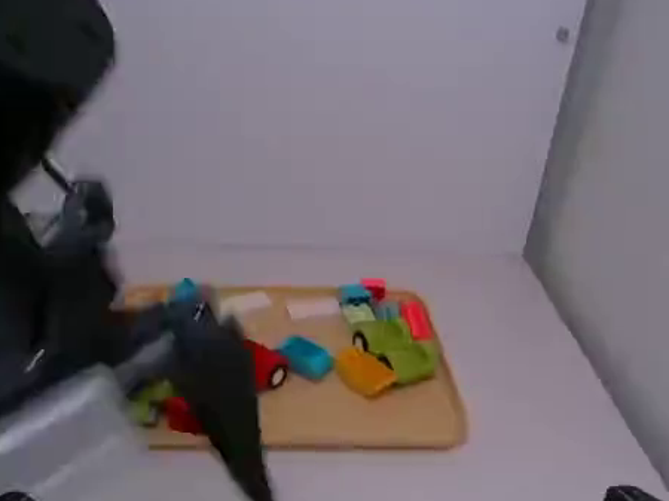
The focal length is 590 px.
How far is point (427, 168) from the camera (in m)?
0.804
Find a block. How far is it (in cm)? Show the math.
Position in the image: (360, 369)
Edges: (349, 386), (376, 359)
Span in the image = sqrt((376 - 349)^2 + (386 - 359)^2) = 38 px
Actual span ≈ 4.0 cm
Distance from the camera = focal length * actual span / span in the image = 590 * 4.0 / 38 = 62.1 cm
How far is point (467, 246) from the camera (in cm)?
87.0
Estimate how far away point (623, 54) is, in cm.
66.0
